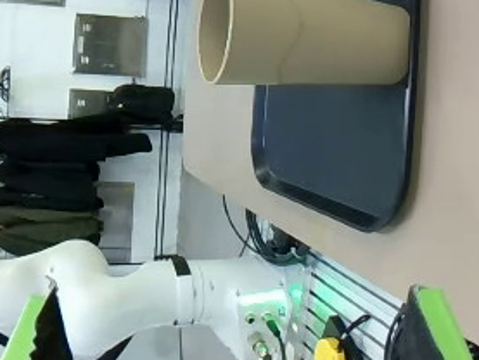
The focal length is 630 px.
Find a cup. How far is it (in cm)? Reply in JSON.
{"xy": [270, 32], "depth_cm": 43.1}
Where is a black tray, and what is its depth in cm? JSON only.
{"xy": [331, 144], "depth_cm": 61.3}
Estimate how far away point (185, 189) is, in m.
4.310
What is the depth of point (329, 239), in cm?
60.5
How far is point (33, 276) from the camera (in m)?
0.911
